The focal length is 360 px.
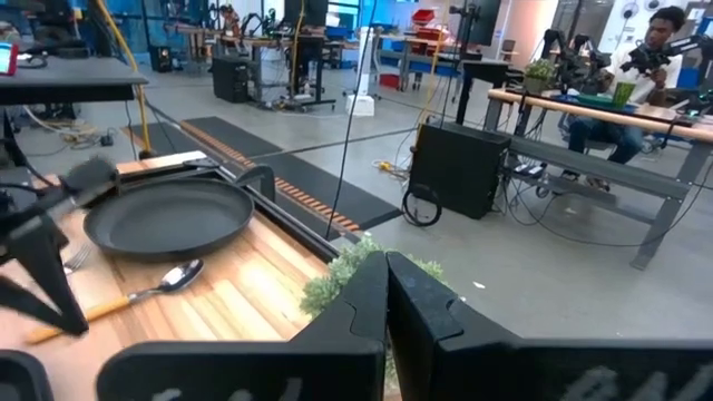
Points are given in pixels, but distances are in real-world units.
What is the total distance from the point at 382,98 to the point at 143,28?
3.80 m

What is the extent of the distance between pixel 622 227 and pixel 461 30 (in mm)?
1944

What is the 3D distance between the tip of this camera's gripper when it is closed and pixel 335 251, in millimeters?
444

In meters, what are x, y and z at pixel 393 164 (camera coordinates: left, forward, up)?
(-0.379, 3.384, 0.367)

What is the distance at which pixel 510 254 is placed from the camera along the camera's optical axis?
2166 mm

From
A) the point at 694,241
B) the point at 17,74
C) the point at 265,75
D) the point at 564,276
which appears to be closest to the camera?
the point at 17,74

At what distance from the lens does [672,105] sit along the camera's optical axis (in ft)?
7.57

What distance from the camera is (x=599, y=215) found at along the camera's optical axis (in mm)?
2779

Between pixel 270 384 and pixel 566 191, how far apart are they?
3.12 metres

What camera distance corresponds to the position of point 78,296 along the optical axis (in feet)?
1.46

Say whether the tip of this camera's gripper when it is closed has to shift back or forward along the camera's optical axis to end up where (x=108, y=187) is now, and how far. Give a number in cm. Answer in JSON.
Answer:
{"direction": "forward", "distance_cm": 17.9}

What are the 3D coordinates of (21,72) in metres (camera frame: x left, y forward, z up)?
(0.839, 0.903, 0.331)

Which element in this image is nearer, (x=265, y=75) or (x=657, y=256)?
(x=657, y=256)

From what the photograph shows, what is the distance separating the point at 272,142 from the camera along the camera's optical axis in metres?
3.59

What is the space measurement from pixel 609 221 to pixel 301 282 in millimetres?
2996

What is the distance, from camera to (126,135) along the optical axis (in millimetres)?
3384

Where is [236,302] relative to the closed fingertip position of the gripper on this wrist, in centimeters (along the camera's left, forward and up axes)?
(16.1, 35.3, -10.9)

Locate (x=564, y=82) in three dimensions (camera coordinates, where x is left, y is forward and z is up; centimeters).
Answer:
(-142.5, 241.0, 81.4)

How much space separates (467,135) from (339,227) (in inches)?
41.55

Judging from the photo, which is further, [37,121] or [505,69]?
[37,121]

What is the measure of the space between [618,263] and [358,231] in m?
1.62

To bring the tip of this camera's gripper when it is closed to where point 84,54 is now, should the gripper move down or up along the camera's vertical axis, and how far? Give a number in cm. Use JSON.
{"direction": "up", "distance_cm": 53.6}

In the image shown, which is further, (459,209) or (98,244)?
(459,209)

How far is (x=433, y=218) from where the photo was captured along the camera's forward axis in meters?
2.37

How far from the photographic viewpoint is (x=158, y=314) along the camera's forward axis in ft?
1.42

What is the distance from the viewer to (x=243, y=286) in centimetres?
48.9

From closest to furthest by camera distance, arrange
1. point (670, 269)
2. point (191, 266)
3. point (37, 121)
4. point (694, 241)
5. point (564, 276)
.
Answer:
point (191, 266) → point (564, 276) → point (670, 269) → point (694, 241) → point (37, 121)
